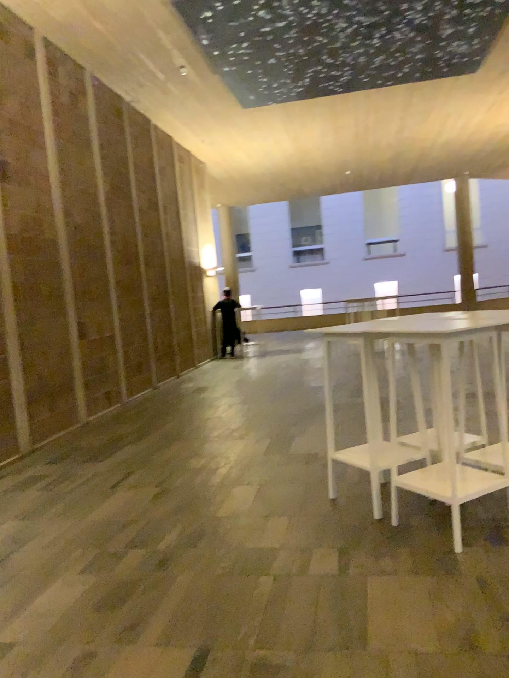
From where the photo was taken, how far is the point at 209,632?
244cm

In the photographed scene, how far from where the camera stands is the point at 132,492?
435cm

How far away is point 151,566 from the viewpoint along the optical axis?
121 inches

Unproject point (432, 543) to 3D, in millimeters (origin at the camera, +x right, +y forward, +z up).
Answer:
(979, 3086, -1159)

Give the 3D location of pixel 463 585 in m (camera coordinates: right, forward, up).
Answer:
(0.98, 2.62, -1.18)

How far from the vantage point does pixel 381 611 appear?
2459 millimetres

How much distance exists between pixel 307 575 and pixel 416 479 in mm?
895

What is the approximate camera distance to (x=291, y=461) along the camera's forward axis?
4762 mm

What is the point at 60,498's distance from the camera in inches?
172

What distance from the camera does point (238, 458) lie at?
4973 millimetres

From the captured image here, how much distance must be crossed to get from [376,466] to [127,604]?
5.41 ft

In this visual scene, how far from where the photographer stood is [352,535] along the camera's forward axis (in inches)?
129

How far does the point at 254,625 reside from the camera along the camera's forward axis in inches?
96.9

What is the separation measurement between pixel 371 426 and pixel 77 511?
2.19 metres

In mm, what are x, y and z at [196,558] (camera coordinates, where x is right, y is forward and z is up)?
(-319, 3143, -1269)
